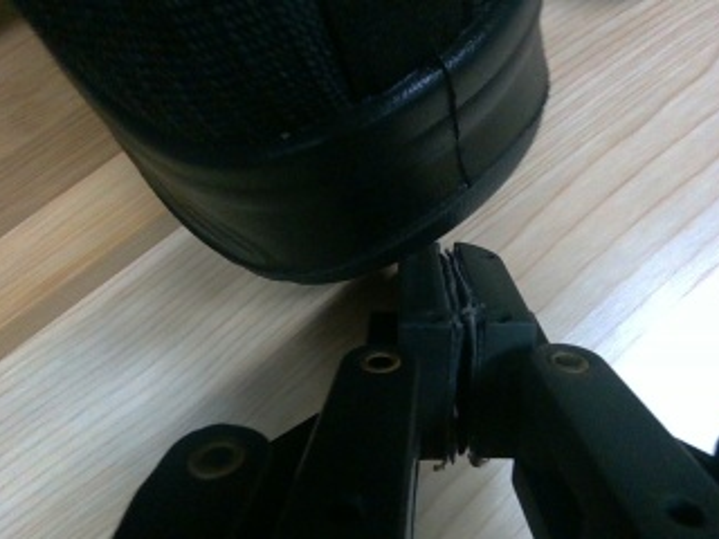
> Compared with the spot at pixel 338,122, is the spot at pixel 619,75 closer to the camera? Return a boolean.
False
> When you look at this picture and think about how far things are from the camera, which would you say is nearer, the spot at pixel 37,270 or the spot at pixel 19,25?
spot at pixel 37,270
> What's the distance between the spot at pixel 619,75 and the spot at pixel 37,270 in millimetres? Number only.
154
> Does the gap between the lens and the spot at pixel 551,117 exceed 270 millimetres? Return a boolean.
False
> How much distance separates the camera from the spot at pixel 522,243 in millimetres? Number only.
117
